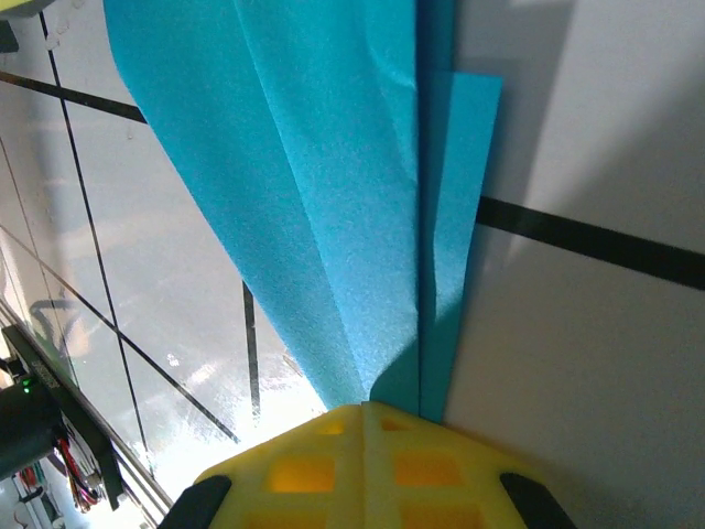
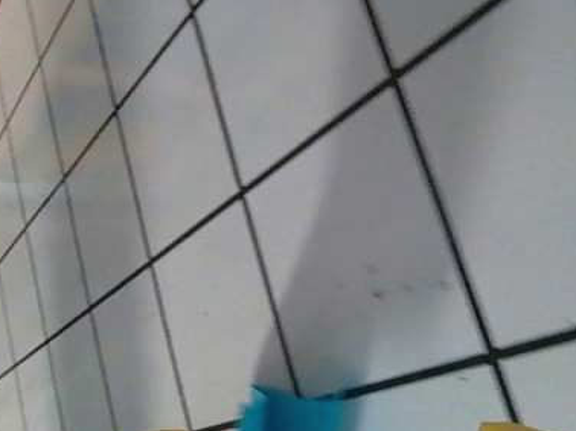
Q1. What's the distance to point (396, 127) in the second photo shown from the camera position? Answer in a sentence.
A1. Point (396, 127) in the second photo shown sits about 21.1cm away.

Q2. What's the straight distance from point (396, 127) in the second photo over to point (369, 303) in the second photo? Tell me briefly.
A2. Looks like 6.6cm.

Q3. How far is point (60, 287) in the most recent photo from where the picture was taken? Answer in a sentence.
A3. It's 47.0cm away.

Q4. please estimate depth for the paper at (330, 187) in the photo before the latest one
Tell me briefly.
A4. Looks like 7.5cm.

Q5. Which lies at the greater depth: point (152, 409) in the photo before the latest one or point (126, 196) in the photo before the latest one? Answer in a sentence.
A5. Point (152, 409) in the photo before the latest one sits farther back.

